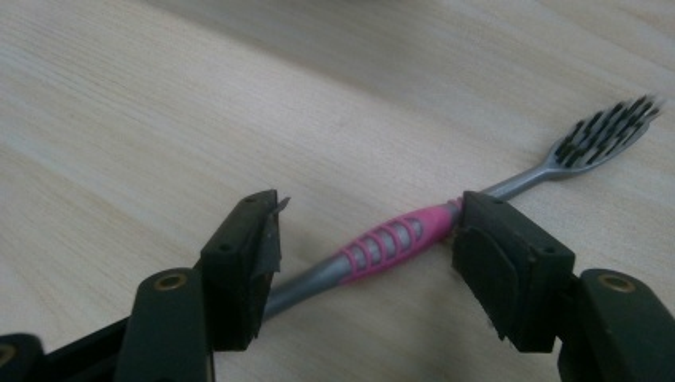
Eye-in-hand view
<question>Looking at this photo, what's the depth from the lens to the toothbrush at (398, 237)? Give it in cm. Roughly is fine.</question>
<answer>11 centimetres</answer>
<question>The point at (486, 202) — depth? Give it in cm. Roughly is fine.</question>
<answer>9 centimetres</answer>
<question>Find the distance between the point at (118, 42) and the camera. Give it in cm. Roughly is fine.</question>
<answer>14 centimetres</answer>
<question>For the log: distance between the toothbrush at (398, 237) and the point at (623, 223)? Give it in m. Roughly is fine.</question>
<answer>0.07 metres</answer>
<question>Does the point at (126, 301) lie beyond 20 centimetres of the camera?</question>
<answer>no</answer>
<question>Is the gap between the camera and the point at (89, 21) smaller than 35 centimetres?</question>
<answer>yes</answer>
